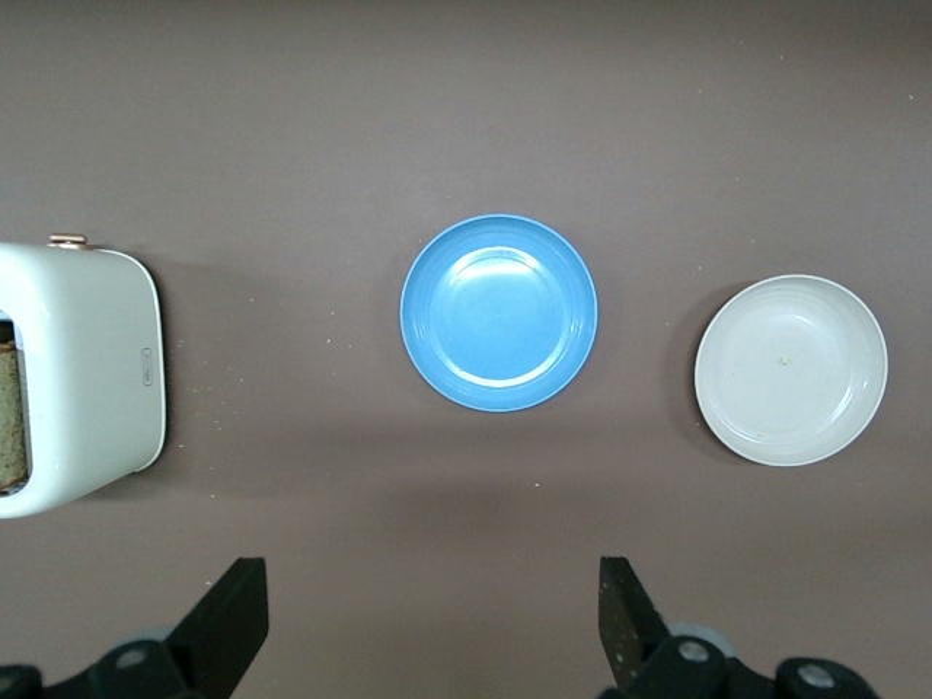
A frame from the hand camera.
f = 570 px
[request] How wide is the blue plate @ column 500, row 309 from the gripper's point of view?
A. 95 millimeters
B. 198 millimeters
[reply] B
